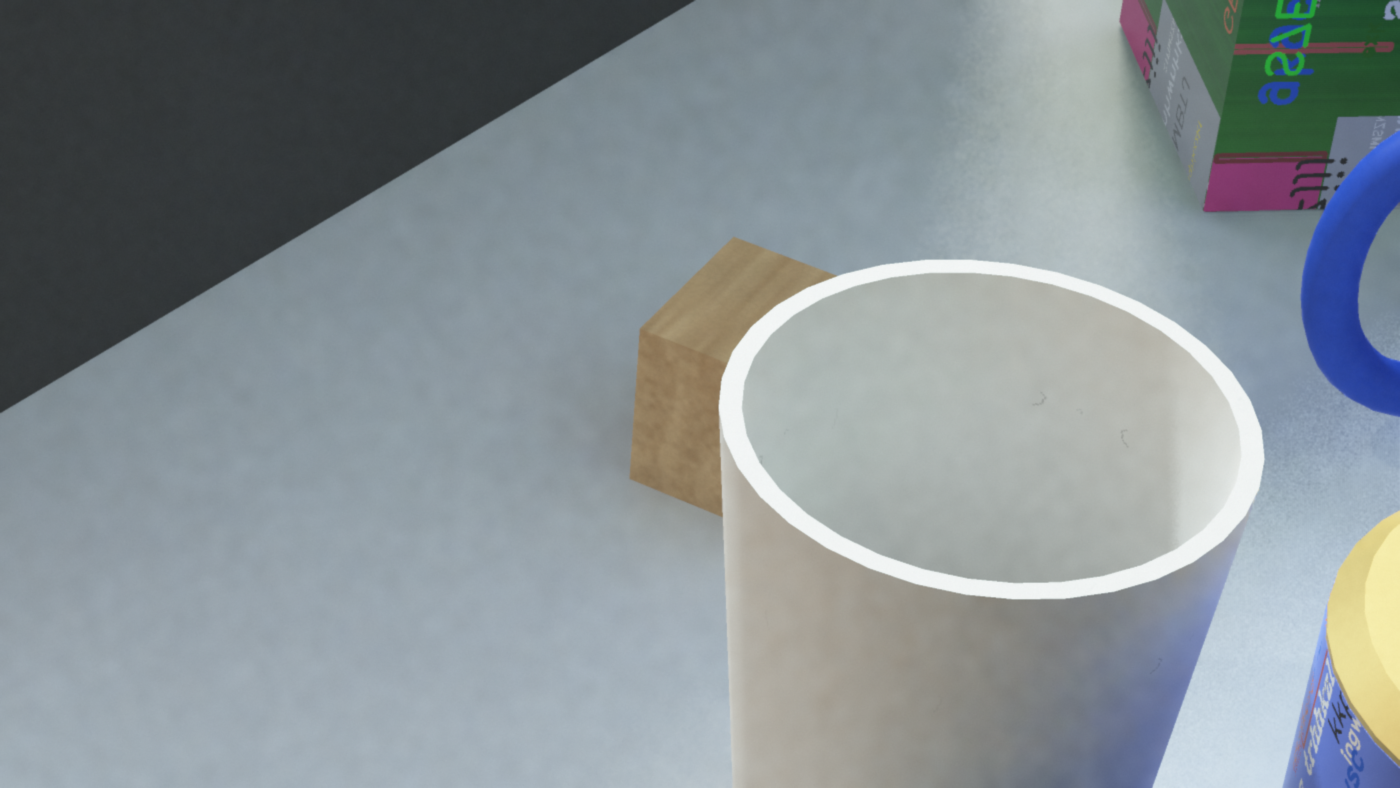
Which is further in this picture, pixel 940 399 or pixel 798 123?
pixel 798 123

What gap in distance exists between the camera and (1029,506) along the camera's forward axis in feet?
1.599

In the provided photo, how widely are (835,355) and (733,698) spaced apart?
50 millimetres

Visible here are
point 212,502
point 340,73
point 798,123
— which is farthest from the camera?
point 798,123

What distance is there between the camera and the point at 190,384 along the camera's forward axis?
617 millimetres

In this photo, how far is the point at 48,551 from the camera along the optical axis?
0.577 metres

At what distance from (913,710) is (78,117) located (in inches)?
8.96

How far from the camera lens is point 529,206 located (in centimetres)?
67.0

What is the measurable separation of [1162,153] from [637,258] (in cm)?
12.0

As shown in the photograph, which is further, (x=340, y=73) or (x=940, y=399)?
(x=340, y=73)

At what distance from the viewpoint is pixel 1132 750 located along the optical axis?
446 mm

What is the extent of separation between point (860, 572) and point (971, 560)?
79 millimetres

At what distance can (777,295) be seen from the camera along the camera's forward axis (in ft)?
1.946

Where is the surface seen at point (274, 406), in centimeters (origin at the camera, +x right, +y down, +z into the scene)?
(-7.9, 0.2, 61.3)

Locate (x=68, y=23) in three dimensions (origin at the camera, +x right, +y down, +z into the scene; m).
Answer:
(-0.109, -0.064, 0.575)

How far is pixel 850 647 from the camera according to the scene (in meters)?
0.429

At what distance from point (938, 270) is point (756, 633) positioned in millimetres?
61

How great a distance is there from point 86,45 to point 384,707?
0.129 meters

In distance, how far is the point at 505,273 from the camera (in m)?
0.651

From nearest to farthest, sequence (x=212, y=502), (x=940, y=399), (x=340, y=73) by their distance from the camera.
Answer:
(x=940, y=399), (x=212, y=502), (x=340, y=73)

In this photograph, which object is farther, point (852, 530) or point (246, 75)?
point (246, 75)

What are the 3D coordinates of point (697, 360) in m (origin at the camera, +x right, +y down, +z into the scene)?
(0.000, -0.006, 0.580)

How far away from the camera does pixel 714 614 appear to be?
576 millimetres
